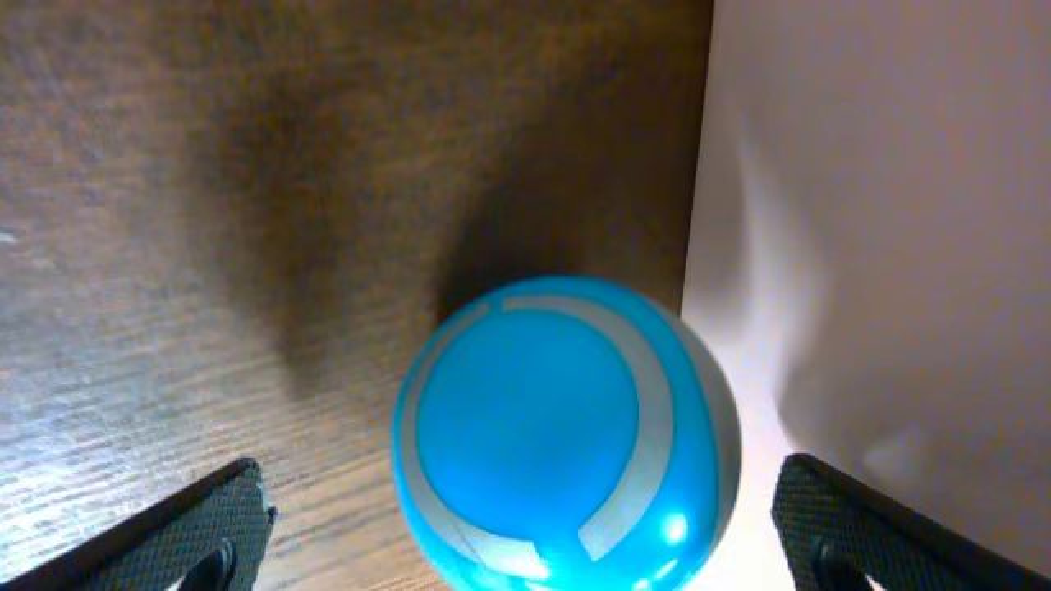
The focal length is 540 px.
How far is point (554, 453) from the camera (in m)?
0.072
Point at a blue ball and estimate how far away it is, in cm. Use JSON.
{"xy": [567, 437], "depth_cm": 7.2}
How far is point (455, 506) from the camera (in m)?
0.074
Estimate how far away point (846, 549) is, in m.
0.076
